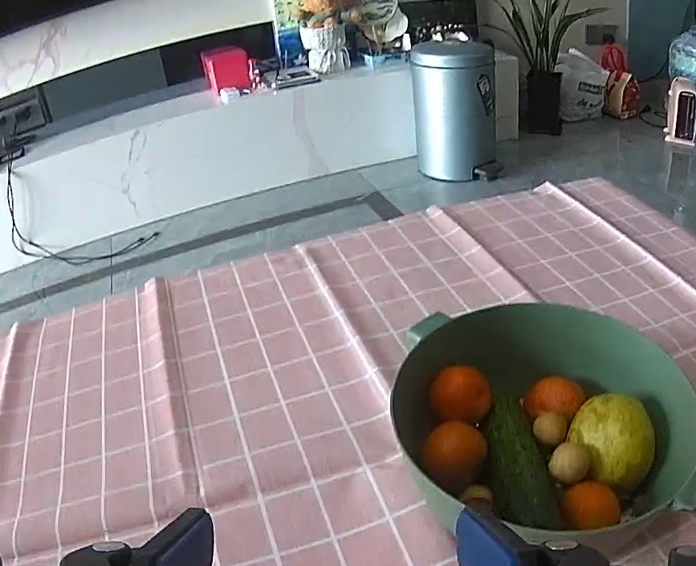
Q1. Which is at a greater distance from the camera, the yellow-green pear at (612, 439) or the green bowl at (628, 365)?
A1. The green bowl.

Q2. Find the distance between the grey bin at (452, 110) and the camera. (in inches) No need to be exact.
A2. 66 inches.

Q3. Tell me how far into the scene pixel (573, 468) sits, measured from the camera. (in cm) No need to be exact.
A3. 33 centimetres.

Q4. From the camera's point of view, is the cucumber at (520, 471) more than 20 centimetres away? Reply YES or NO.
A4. YES.

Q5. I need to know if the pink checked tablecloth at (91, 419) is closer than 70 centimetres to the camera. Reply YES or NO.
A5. YES.

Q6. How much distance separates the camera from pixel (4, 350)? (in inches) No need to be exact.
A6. 23 inches.

